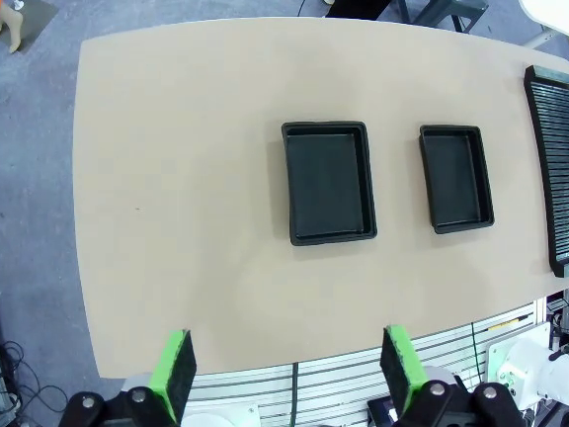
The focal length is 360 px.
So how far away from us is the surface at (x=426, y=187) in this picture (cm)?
Looks like 59.9 cm.
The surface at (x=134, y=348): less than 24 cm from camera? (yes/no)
no
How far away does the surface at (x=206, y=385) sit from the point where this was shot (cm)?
It's 65.2 cm away.
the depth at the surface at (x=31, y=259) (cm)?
I'd estimate 128.2 cm.
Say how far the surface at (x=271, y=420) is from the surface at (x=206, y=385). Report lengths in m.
I'd say 0.158 m.
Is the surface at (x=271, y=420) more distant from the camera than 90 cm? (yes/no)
no
